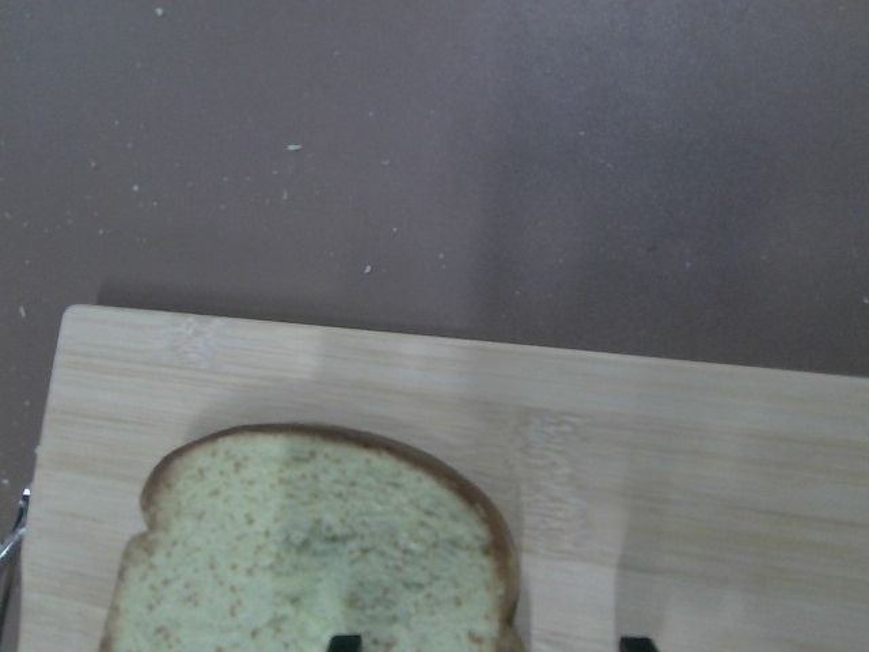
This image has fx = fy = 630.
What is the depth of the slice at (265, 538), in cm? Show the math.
Physical size ≈ 10.3 cm
Opposite edges: (133, 538), (509, 538)
Size in pixels = 509 − 133 = 376 px
Depth = focal length × physical size ÷ size in pixels = 630 × 10.3 ÷ 376 = 17.3 cm
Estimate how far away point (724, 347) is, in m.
0.179
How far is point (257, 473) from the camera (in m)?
0.168
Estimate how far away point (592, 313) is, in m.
0.188
